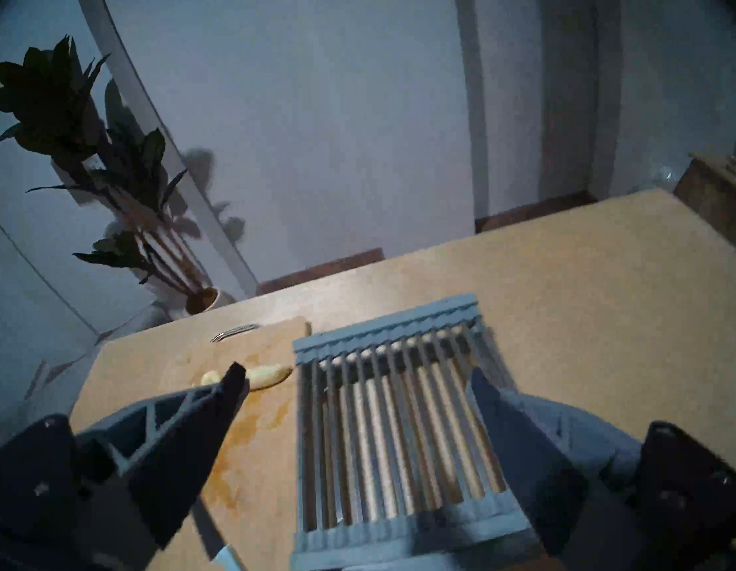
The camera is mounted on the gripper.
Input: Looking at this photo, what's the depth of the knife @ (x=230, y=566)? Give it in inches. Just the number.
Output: 10.5
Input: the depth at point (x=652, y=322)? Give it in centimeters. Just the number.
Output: 36.3
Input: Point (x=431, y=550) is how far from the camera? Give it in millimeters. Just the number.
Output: 193
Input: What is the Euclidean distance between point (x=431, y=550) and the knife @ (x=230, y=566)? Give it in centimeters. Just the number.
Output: 21.8
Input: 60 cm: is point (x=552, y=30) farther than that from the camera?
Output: yep
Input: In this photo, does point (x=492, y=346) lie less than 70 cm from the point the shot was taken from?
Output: yep
